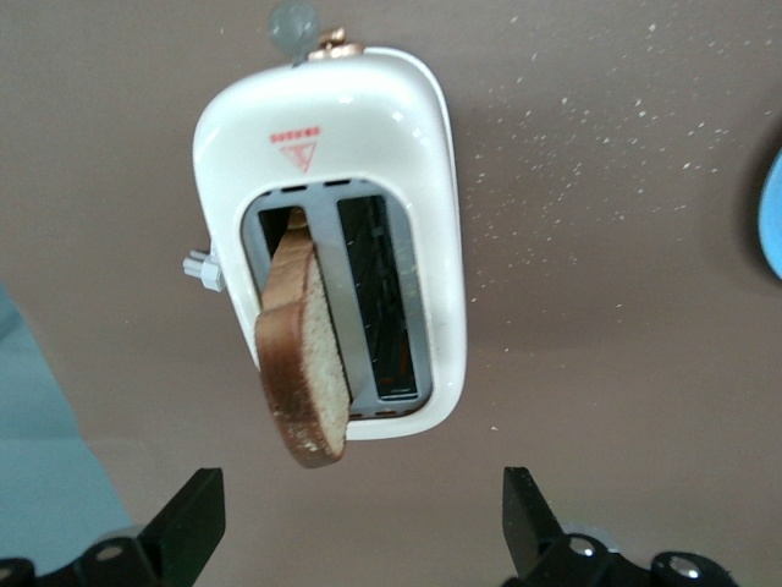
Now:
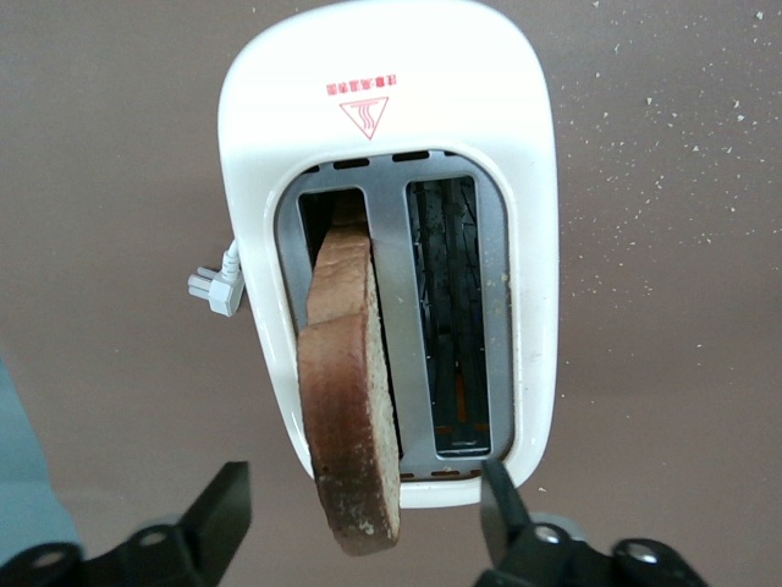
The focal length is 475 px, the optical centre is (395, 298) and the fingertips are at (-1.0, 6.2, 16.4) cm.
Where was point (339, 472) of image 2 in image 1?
[286, 409]
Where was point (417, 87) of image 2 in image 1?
[336, 135]
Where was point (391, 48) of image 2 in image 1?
[316, 106]
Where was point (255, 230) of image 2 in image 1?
[227, 238]
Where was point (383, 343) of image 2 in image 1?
[329, 317]
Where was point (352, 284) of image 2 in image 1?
[294, 281]
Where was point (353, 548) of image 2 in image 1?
[304, 461]
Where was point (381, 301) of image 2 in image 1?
[326, 286]
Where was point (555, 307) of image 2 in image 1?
[459, 288]
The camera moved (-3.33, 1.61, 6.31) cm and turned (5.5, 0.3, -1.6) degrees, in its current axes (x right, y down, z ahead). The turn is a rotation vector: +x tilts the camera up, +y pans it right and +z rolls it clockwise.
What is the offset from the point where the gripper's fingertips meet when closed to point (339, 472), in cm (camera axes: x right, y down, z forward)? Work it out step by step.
Same point in image 1: (286, 409)
Lens distortion: small
Corrected for the turn = (286, 409) rotated by (-5.5, -0.3, 1.6) degrees = (277, 455)
Parallax in x = 277 − 339 = -62 px
Pixels from centre = 277 − 395 = -118 px
Depth = (focal length × move right − pixels from centre × move ahead) ÷ parallax = (475 × (-3.33) − (-118) × 6.31) ÷ (-62) = (-1581.75 − (-744.58)) ÷ (-62) = -837.17 ÷ (-62) = 13.5 cm
Right of the camera = (x − centre x) × depth ÷ focal length = (339 − 395) × 13.5 ÷ 475 = -1.6 cm
Down from the camera = (y − centre y) × depth ÷ focal length = (472 − 298) × 13.5 ÷ 475 = 4.9 cm
Offset = (right, down, depth) − fingertips = (-1.6, 4.9, 13.5) − (-1.0, 6.2, 16.4) = (-0.6, -1.3, -2.9) cm
Between the fingers? maybe
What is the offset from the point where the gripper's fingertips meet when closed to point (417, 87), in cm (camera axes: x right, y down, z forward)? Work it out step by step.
Same point in image 1: (336, 135)
Lens distortion: small
Corrected for the turn = (336, 135) rotated by (-5.5, -0.3, 1.6) degrees = (339, 183)
Parallax in y = 183 − 87 = 96 px
Pixels from centre = 183 − 298 = -115 px
Depth = (focal length × move down − pixels from centre × move ahead) ÷ parallax = (475 × 1.61 − (-115) × 6.31) ÷ 96 = (764.75 − (-725.65)) ÷ 96 = 1490.4 ÷ 96 = 15.5 cm
Right of the camera = (x − centre x) × depth ÷ focal length = (417 − 395) × 15.5 ÷ 475 = 0.7 cm
Down from the camera = (y − centre y) × depth ÷ focal length = (87 − 298) × 15.5 ÷ 475 = -6.9 cm
Offset = (right, down, depth) − fingertips = (0.7, -6.9, 15.5) − (-1.0, 6.2, 16.4) = (1.7, -13.1, -0.9) cm
Between the fingers? no
